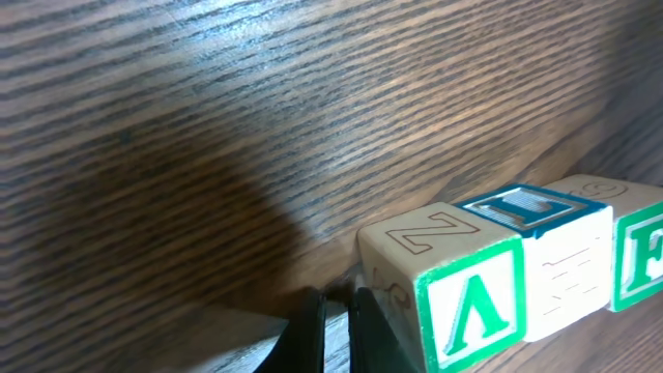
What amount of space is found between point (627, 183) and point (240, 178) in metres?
0.119

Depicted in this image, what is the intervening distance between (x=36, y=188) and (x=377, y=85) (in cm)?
8.1

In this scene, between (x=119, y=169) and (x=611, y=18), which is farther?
(x=611, y=18)

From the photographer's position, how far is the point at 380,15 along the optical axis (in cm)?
8.6

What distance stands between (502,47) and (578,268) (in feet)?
0.215

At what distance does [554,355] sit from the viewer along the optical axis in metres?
0.140

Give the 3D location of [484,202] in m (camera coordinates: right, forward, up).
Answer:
(0.046, 0.101, -0.005)

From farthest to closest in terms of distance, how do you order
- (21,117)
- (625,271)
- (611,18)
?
(611,18), (625,271), (21,117)

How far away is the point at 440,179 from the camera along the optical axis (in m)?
0.102

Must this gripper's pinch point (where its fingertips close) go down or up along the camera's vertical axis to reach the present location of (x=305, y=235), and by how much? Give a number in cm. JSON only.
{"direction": "up", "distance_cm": 2.1}

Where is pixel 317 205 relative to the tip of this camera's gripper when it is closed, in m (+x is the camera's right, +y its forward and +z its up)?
(-0.003, -0.004, 0.029)

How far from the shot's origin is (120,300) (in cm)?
8.0

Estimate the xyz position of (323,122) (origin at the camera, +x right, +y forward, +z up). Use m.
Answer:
(-0.002, 0.087, 0.017)

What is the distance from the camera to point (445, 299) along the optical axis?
0.072 m

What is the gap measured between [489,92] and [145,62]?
93mm

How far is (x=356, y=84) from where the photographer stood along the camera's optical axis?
88 mm

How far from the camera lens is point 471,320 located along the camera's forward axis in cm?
7.5

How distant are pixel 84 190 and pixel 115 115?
0.018 meters

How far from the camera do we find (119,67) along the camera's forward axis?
7.0cm

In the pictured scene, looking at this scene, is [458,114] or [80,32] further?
[458,114]

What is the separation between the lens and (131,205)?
0.251 feet

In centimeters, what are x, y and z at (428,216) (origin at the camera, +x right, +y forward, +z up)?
(2.7, 9.6, -0.8)

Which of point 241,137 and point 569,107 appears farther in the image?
point 569,107

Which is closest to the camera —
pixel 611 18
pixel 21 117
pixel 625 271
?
pixel 21 117

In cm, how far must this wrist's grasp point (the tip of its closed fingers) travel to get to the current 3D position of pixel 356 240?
2.0

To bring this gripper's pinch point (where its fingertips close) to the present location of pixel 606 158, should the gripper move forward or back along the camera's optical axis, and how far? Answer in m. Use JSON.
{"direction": "forward", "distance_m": 0.030}
